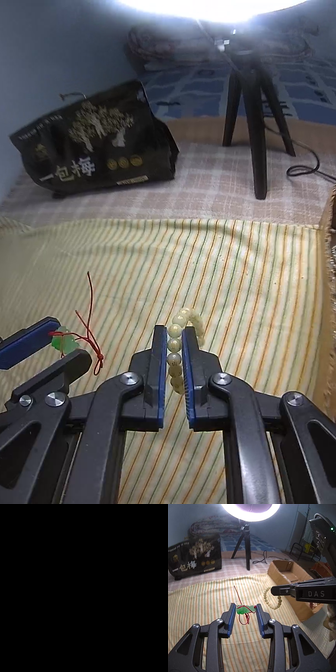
what depth is the striped bedspread @ column 180, row 607 at
Answer: ~16.0 cm.
How far from the camera would you say the spot at column 207, row 537 is?
Answer: ~20.4 cm.
Now find how far the spot at column 207, row 537 is from the striped bedspread @ column 180, row 607.
Answer: ~25.0 cm.
When you look at this photo, can you tell me which of the two, the spot at column 299, row 630 or the spot at column 311, row 575, is positioned farther away from the camera that took it?
Answer: The spot at column 311, row 575.
Does the spot at column 257, row 611 lie farther from the camera than the spot at column 218, row 566?
Answer: No.
how far away is the spot at column 299, row 630 from the spot at column 262, row 579
Answer: ~26.4 cm.
How far back from the lens is the spot at column 200, row 630?
Answer: ~6.1 cm.
What's the camera's distance to the spot at column 262, row 579?
Answer: ~31.5 cm.
